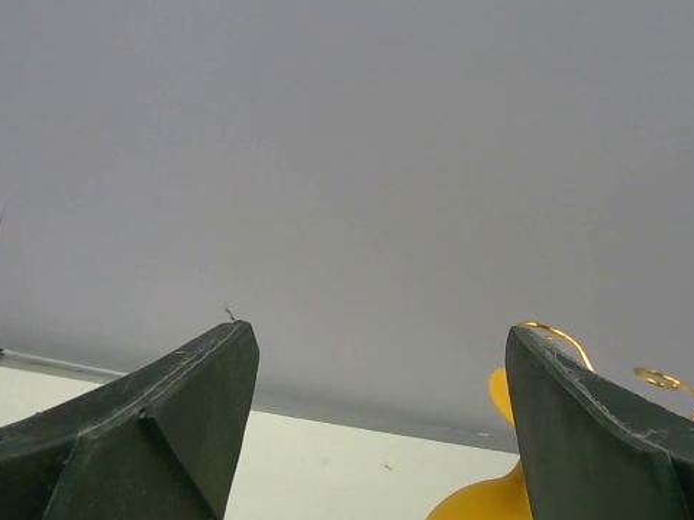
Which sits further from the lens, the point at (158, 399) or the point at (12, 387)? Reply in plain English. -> The point at (12, 387) is the more distant one.
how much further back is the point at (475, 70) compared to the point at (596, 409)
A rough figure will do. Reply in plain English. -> I'd say 544 mm.
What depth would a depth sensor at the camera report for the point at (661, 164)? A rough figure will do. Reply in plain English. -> Somewhere near 685 mm.
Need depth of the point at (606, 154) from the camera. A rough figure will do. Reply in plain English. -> I'd estimate 677 mm.
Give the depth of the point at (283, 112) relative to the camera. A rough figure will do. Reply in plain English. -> That's 642 mm.
